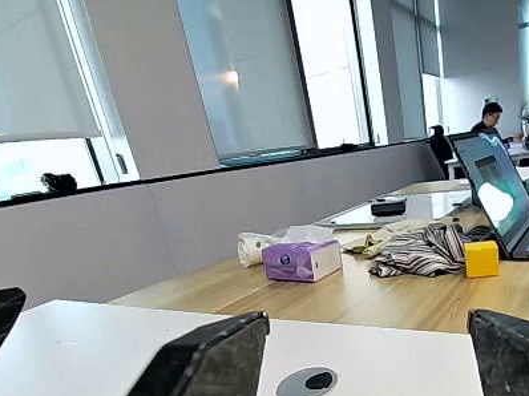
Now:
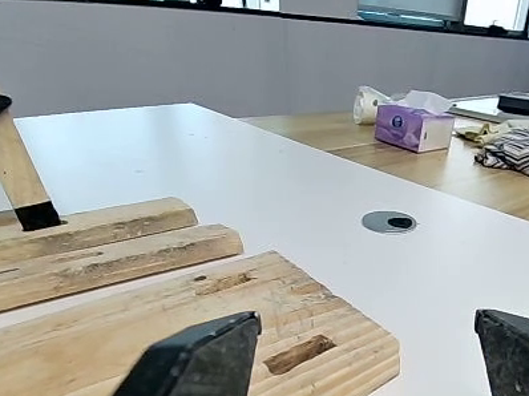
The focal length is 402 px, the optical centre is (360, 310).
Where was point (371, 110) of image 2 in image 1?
[256, 252]
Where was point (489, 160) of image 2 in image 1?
[383, 270]
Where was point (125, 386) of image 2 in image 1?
on the gripper
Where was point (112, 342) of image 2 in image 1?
out of view
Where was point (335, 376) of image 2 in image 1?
out of view
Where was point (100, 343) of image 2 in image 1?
out of view
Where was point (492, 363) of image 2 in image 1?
on the gripper
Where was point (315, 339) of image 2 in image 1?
out of view
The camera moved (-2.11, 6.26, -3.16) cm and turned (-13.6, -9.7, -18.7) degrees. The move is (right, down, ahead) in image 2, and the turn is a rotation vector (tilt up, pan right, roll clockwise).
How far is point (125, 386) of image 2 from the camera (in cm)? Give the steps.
In image 1: it moves with the camera, so can't triangulate
Depth ≈ 6.3 cm
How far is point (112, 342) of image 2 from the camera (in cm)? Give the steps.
In image 1: out of view, so can't triangulate
Depth ≈ 21.6 cm
